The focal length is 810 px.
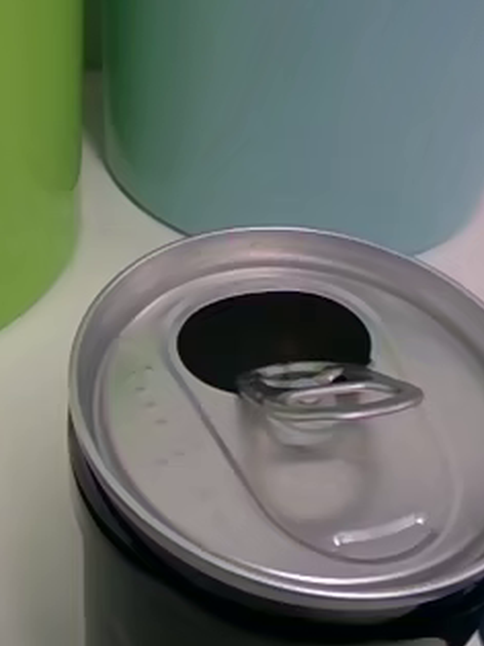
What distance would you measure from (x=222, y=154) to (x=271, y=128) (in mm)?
19

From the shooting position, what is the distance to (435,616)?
78 mm

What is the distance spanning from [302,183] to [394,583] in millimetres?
185

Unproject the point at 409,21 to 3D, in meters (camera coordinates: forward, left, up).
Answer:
(0.211, -0.044, 0.080)

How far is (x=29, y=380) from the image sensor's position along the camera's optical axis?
218 millimetres

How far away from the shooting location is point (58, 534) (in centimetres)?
18.6

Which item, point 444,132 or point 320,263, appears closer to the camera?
point 320,263

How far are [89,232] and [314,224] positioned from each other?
0.247ft

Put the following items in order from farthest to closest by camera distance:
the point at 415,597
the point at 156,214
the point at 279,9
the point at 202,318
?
the point at 156,214, the point at 279,9, the point at 202,318, the point at 415,597

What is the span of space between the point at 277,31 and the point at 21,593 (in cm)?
15.3

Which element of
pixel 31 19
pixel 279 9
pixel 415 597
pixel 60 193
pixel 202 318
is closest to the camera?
pixel 415 597

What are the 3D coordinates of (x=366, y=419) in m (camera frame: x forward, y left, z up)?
(0.086, -0.013, -0.010)

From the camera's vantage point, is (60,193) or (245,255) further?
(60,193)

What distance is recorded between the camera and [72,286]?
0.814 ft

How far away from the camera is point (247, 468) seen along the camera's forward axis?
0.262ft

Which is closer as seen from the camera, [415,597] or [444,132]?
[415,597]

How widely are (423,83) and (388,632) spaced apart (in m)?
0.182

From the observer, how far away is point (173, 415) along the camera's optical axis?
84mm

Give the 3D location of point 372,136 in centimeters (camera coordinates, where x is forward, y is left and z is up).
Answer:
(23.6, -3.8, 5.5)

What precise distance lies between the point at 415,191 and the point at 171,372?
186mm

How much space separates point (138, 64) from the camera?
0.244 m

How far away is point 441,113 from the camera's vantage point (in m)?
0.238

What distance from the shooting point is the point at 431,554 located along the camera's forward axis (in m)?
0.075
